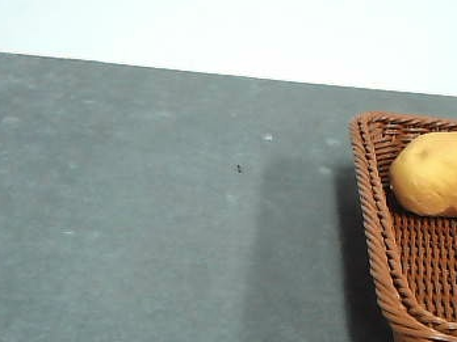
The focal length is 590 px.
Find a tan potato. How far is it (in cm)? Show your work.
Location: (448, 174)
Edge pixels: (453, 133), (453, 215)
Size in pixels = 215 - 133 = 82 px
Actual size ≈ 5.8 cm
Distance from the camera = focal length × actual size / size in pixels = 590 × 5.8 / 82 = 41.7 cm
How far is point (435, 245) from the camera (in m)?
0.404
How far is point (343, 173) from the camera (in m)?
0.501
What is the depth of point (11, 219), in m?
0.381
